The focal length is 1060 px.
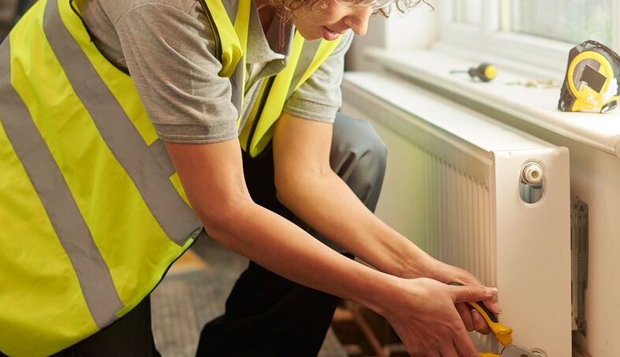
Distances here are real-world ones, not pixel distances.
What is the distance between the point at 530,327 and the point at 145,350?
623 millimetres

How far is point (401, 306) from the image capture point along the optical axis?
1455 mm

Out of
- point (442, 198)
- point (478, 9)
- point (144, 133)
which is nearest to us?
point (144, 133)

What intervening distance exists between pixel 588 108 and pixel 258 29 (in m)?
0.53

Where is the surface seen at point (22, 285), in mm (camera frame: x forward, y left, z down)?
(1651, 436, 162)

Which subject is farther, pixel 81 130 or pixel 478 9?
pixel 478 9

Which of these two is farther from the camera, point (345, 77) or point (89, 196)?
point (345, 77)

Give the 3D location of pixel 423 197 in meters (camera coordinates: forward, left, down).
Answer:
(2.04, -0.22, 0.04)

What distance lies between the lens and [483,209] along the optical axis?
5.34ft

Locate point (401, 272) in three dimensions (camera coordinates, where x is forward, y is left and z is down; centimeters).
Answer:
(163, -14, 14)

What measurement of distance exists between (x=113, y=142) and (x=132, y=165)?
45 mm

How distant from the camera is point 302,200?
5.63ft

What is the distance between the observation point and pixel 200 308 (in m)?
2.63

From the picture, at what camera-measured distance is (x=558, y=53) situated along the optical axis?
2.07 m

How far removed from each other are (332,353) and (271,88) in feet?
2.68

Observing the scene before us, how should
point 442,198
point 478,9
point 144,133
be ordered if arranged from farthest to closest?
point 478,9 > point 442,198 > point 144,133

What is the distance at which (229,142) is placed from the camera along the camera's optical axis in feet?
4.74

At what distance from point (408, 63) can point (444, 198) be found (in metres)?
0.71

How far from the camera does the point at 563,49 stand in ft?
6.80

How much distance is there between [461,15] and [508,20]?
29 centimetres

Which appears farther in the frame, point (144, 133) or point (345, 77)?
point (345, 77)

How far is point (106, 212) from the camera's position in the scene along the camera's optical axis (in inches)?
63.2

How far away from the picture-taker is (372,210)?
6.10ft
